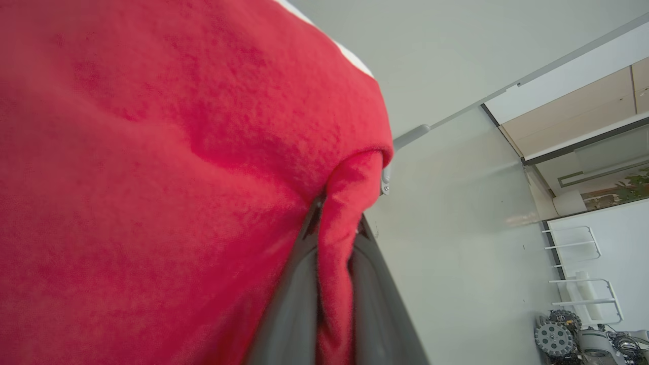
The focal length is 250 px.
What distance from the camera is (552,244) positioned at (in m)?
2.807

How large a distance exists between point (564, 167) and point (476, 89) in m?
4.010

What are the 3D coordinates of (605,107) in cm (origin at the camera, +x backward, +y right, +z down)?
(-269.3, 320.6, -84.3)

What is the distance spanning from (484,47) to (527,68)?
5.82 inches

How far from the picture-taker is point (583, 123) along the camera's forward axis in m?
2.883

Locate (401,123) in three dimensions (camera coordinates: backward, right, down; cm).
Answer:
(-81.9, 25.4, -18.8)

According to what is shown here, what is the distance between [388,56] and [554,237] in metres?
3.453

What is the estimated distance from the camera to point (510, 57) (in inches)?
23.40

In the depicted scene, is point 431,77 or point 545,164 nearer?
point 431,77

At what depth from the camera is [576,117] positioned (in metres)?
2.865

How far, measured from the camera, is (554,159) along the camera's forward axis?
333.5 cm

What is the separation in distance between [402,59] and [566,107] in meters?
3.465

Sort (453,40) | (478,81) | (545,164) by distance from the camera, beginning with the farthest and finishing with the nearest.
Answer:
(545,164), (478,81), (453,40)

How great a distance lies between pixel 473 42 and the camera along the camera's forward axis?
22.54 inches

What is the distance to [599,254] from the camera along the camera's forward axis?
243.6cm

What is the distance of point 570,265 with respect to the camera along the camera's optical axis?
2.545 meters

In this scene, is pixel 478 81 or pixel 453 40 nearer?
pixel 453 40
